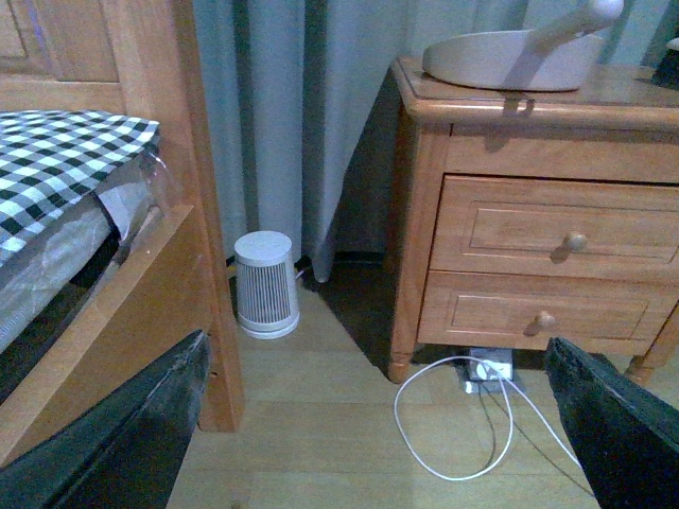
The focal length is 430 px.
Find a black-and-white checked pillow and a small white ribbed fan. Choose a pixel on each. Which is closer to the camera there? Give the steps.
Black-and-white checked pillow: at (64, 159), depth: about 31.7 cm
Small white ribbed fan: at (265, 284), depth: about 81.2 cm
Compare the depths: 31.7 < 81.2
Closer: black-and-white checked pillow
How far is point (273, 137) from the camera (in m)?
0.828
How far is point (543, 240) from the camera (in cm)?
58.5
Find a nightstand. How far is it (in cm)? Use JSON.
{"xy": [530, 244], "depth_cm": 59.0}
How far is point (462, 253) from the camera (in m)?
0.607
